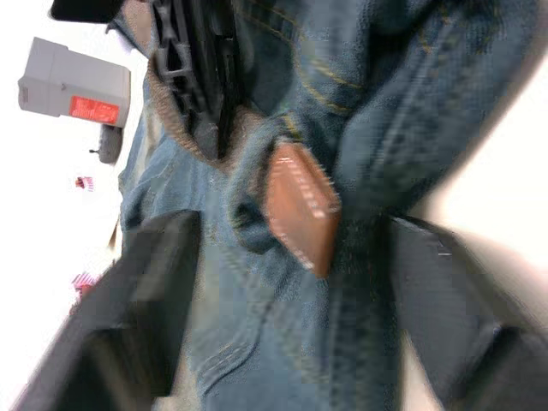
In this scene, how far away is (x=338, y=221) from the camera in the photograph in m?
0.08

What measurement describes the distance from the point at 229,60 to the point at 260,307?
107mm

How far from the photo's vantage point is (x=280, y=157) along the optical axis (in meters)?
0.10

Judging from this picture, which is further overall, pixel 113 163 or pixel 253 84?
pixel 113 163

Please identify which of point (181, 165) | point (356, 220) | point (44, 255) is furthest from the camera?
point (44, 255)

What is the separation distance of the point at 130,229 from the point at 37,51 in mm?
460

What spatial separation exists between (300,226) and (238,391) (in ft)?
0.33

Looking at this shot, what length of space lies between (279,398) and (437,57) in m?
0.12

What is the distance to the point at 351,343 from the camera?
93 millimetres

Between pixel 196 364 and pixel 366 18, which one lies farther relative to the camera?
pixel 196 364

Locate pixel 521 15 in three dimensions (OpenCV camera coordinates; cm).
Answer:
(5.4, -4.1, 7.2)

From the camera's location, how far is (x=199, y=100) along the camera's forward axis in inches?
5.57

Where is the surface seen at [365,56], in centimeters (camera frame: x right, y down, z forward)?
(2.5, -3.9, 8.8)

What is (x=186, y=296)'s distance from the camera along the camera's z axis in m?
0.07

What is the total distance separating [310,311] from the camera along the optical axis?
0.10m

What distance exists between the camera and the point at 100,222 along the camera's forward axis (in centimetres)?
58.9

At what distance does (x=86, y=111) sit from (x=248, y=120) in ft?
1.91

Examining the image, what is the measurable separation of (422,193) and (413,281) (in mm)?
31

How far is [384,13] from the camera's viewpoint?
0.08 metres

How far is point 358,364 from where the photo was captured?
0.09 m

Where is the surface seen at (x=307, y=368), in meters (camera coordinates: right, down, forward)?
(0.011, 0.051, 0.103)

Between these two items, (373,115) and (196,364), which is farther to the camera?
(196,364)

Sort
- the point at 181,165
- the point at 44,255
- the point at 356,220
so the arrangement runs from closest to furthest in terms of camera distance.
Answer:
the point at 356,220, the point at 181,165, the point at 44,255
